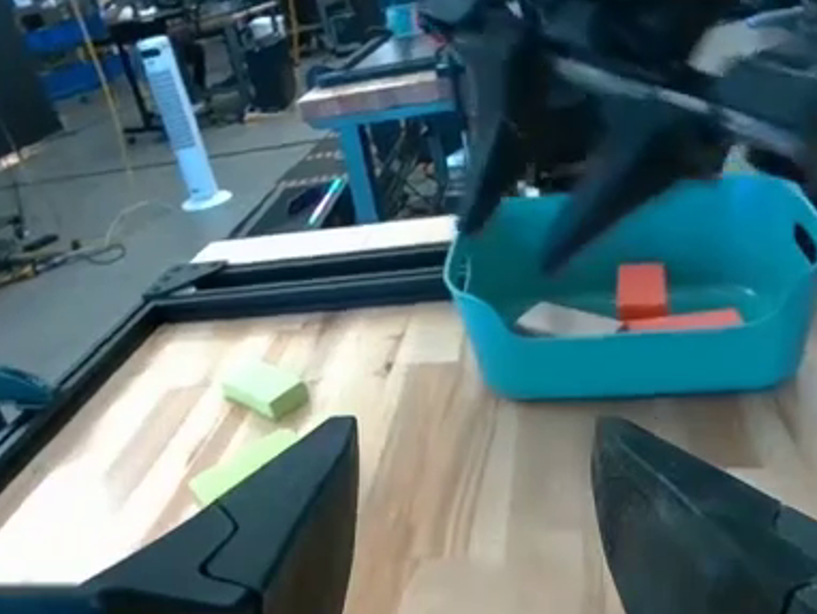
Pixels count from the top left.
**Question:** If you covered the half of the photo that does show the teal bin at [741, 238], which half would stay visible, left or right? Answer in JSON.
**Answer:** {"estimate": "left"}

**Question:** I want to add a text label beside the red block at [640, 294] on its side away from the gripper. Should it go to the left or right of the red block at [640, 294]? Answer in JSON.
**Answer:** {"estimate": "right"}

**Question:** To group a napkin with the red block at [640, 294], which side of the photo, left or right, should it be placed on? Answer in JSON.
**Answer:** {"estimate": "right"}

